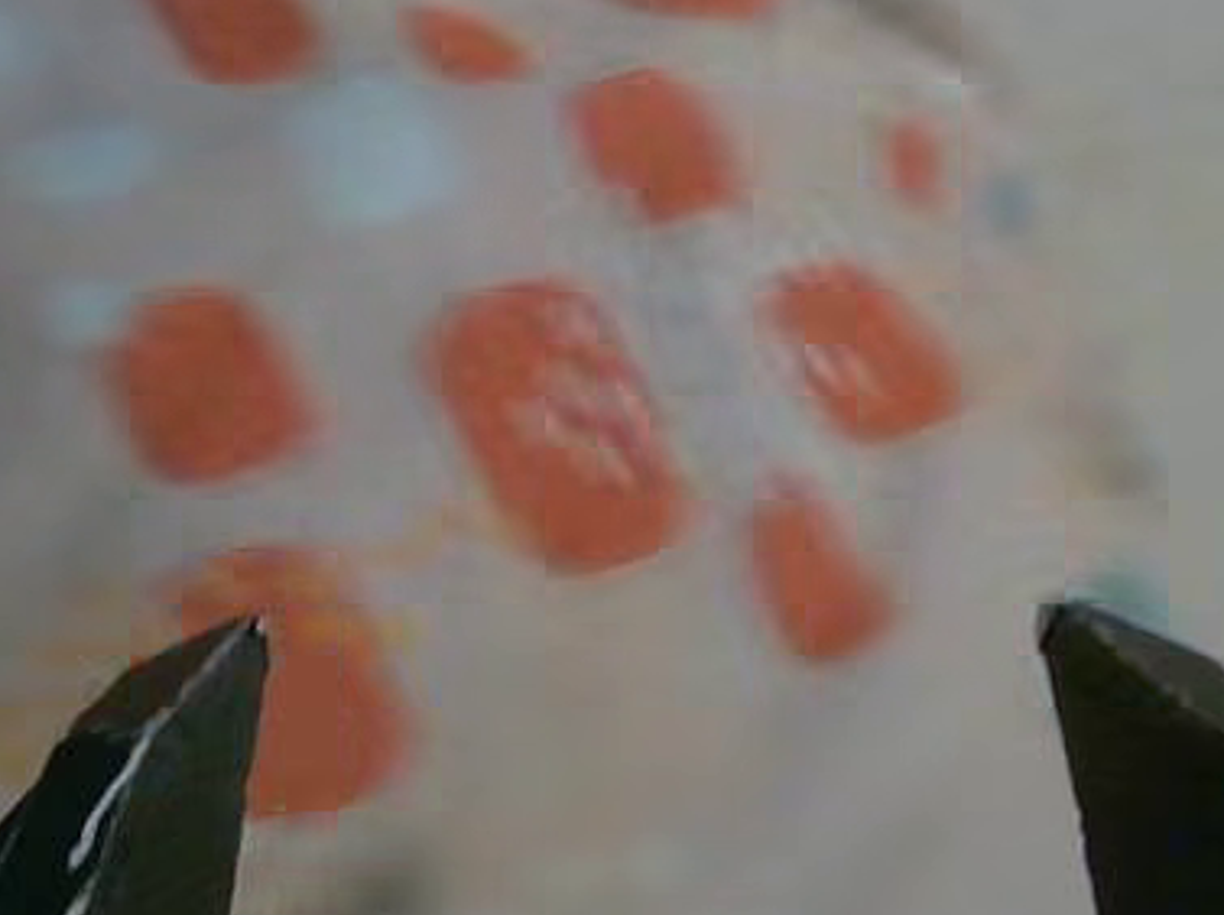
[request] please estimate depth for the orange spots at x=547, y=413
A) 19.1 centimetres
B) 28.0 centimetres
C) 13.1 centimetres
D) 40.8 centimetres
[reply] A)
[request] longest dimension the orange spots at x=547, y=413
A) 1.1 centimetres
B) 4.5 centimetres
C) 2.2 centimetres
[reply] B)
